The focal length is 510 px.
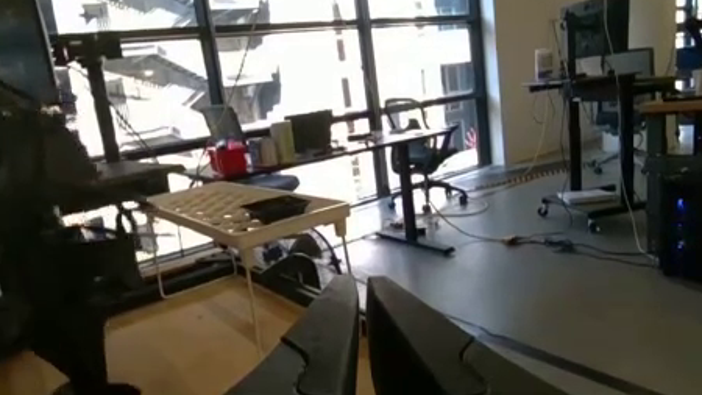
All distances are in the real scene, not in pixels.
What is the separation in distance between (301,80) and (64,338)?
3701mm

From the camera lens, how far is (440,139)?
414.3cm

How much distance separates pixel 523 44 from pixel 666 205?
2.587 m

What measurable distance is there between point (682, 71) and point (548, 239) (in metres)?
1.205

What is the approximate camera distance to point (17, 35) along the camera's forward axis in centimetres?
105.7

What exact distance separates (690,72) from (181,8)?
3.036 meters

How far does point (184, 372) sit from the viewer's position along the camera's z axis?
52.7 centimetres

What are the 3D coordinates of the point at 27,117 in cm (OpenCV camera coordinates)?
(-25.3, -6.2, 37.8)

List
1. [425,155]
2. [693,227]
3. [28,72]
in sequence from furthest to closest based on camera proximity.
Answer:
[425,155]
[693,227]
[28,72]

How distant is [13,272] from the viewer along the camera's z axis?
0.402m

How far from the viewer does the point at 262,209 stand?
1.792 ft

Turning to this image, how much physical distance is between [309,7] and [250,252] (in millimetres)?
3794

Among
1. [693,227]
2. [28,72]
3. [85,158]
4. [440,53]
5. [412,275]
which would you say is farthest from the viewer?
[440,53]

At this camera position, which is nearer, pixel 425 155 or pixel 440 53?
pixel 425 155

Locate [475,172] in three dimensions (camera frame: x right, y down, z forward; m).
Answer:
(1.190, -0.237, 4.987)

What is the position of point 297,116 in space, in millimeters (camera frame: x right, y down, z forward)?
(-304, -450, 2818)

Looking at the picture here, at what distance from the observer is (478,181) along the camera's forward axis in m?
4.833

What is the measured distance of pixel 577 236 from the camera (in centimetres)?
337.4

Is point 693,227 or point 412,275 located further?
point 412,275

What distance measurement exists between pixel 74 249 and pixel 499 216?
3.927m

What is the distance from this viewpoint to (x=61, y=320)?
397 mm

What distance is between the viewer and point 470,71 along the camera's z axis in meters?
4.962

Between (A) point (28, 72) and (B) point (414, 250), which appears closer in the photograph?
(A) point (28, 72)
